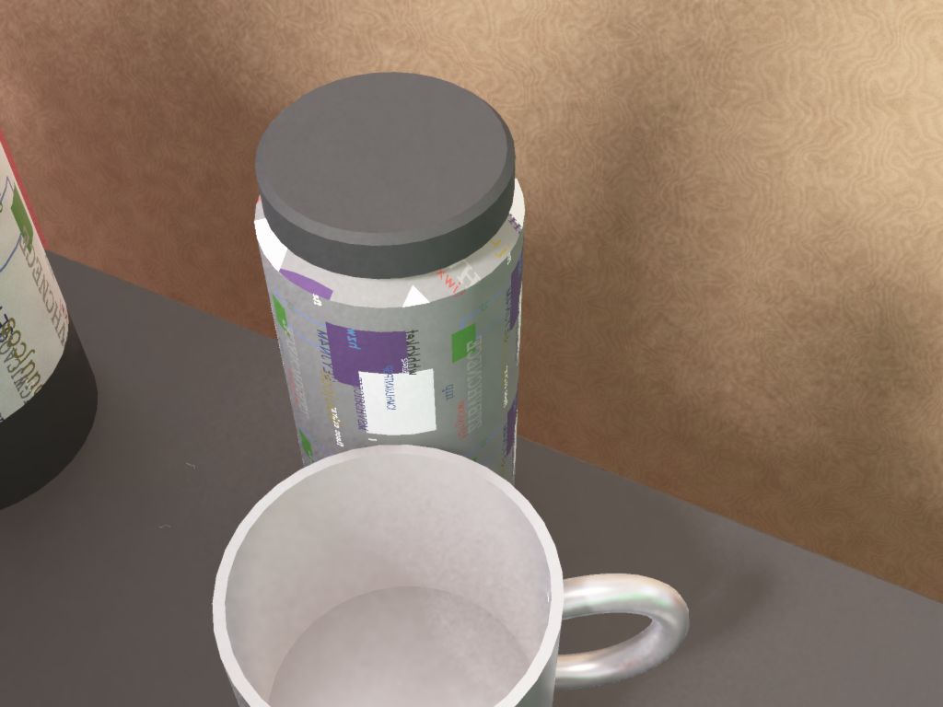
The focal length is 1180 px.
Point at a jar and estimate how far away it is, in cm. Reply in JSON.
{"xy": [395, 267], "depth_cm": 27.4}
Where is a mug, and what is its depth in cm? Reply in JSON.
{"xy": [415, 592], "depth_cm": 37.4}
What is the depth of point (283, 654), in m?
0.358
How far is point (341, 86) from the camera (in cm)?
30.2
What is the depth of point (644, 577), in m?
0.308
